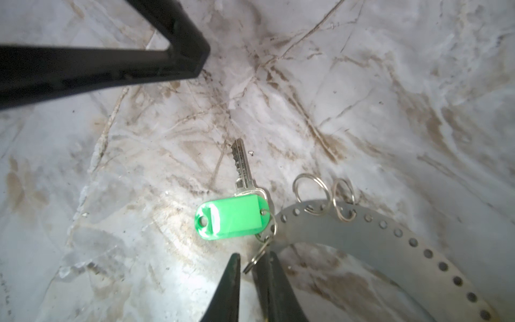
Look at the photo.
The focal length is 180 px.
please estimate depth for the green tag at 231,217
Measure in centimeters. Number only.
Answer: 11.0
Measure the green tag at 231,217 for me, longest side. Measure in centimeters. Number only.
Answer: 4.7
